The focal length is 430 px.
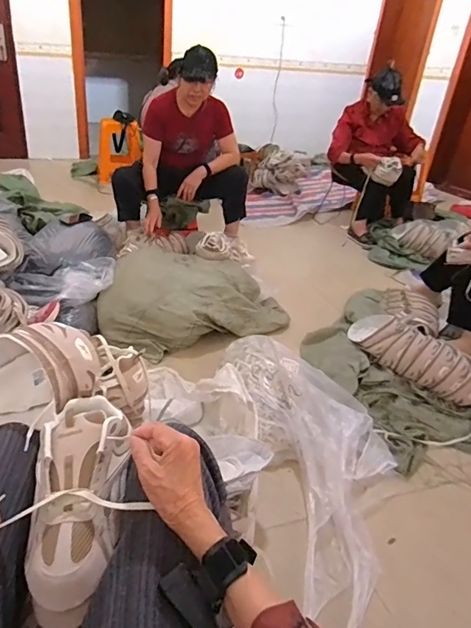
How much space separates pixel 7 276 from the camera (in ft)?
4.97

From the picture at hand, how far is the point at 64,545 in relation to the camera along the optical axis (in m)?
0.45

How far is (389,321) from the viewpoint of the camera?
151.9cm

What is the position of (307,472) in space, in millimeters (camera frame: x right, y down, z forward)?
(168, 382, 1084)

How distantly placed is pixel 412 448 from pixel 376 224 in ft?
5.34

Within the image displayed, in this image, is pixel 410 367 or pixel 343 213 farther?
pixel 343 213

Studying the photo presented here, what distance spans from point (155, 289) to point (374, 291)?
95.7cm

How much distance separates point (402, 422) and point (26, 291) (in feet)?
4.29

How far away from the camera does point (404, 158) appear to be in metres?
2.51

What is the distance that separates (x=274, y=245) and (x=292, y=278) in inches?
14.60

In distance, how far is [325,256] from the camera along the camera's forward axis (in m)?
2.38

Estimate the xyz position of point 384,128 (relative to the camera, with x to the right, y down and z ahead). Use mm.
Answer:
(833, -1059, 2542)

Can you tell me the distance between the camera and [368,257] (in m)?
2.38

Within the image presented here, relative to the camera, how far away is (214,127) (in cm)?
190.8

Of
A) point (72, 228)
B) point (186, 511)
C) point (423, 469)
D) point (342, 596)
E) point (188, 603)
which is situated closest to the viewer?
point (188, 603)

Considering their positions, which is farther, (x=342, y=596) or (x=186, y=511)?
(x=342, y=596)

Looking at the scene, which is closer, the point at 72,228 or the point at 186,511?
the point at 186,511

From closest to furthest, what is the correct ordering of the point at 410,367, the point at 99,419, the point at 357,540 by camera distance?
the point at 99,419 < the point at 357,540 < the point at 410,367

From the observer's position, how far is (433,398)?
1404 mm

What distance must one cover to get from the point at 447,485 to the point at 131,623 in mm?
986

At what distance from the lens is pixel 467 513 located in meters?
1.10

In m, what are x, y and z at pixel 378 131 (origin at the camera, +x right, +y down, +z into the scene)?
(0.800, -1.042, 2.542)

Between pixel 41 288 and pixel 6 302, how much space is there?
52.6cm
